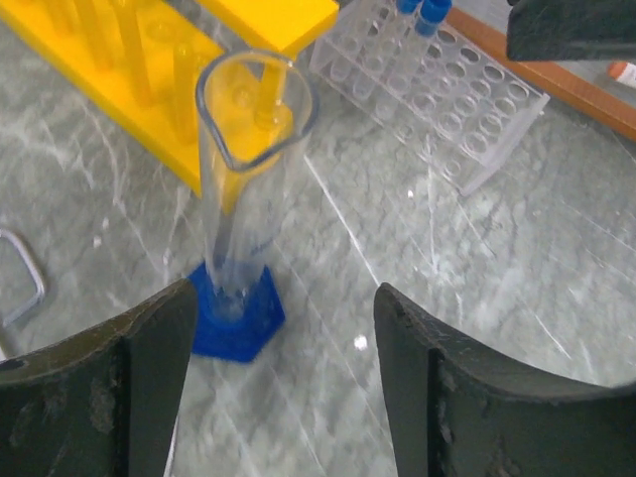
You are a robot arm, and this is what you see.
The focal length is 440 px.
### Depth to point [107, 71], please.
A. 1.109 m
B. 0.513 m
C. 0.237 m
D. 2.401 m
C.

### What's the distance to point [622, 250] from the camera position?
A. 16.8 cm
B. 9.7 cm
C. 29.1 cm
C.

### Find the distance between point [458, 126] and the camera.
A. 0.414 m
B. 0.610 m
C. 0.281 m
C.

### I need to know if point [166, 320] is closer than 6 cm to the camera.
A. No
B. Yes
A.

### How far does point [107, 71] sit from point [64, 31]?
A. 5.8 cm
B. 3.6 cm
B.

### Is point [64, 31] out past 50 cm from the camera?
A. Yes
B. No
B.

